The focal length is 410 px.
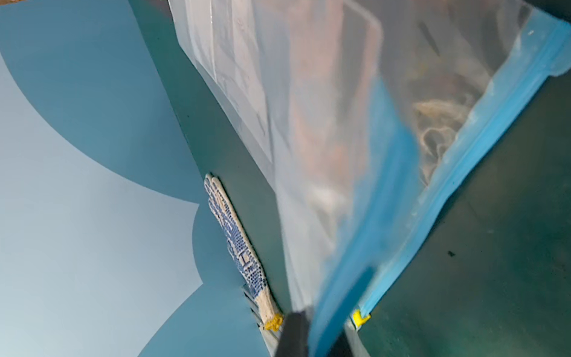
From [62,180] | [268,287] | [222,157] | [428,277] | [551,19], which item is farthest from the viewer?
[62,180]

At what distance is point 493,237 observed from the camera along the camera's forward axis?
159mm

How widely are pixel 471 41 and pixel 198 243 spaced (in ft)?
2.339

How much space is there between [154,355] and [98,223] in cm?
24.0

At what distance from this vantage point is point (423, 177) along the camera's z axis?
0.580 ft

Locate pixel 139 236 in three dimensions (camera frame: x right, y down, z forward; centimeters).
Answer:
(-25.6, 8.9, 74.9)

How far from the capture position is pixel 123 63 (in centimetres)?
70.2

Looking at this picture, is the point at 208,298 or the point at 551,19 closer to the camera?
the point at 551,19

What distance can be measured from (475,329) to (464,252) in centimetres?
4.0

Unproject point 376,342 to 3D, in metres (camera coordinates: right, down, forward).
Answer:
(0.067, 0.107, 0.315)

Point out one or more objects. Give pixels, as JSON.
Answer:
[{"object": "top zip-top bag", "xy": [406, 20]}]

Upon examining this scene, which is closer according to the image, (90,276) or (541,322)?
(541,322)

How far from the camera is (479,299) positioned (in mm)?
184

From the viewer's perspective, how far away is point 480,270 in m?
0.174

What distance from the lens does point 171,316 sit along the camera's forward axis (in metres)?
0.784

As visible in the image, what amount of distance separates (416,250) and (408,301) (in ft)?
0.154

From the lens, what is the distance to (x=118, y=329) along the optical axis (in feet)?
2.472

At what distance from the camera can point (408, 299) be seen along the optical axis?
241mm
